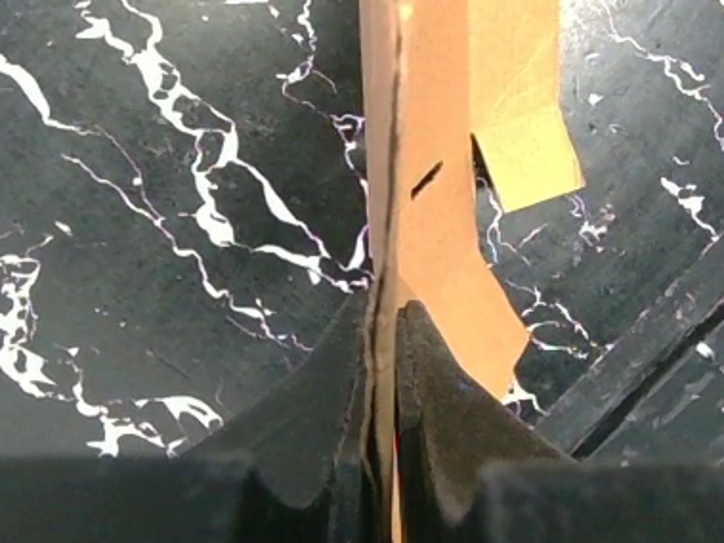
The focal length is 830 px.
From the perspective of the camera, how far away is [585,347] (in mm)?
406

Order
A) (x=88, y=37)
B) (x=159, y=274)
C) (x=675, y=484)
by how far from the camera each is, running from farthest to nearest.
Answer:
1. (x=159, y=274)
2. (x=88, y=37)
3. (x=675, y=484)

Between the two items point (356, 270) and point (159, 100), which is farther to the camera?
point (356, 270)

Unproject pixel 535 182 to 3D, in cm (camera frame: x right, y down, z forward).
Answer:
(7.8, -4.0, 36.3)

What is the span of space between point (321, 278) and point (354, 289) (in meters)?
0.016

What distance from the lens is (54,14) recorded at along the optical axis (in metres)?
0.331

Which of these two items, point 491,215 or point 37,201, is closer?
point 37,201

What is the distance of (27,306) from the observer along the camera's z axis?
0.367 meters

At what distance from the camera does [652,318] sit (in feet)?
1.338

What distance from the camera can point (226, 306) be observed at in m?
0.378

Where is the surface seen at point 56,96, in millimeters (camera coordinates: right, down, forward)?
(-126, -72, 341)

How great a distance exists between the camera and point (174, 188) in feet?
1.176

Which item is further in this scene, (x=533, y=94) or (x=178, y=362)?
(x=178, y=362)

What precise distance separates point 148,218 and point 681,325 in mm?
263

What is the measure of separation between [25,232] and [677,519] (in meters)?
0.361

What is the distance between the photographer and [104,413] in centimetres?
38.7

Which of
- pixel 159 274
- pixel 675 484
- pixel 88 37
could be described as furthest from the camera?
pixel 159 274

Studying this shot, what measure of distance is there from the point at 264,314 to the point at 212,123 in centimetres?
9.0

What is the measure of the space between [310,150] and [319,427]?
28.3 centimetres

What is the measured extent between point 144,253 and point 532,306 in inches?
7.12

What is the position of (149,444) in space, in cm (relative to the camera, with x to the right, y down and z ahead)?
(-9.8, 8.0, 39.5)

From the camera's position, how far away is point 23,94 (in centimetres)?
33.9

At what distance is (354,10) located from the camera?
1.123 ft
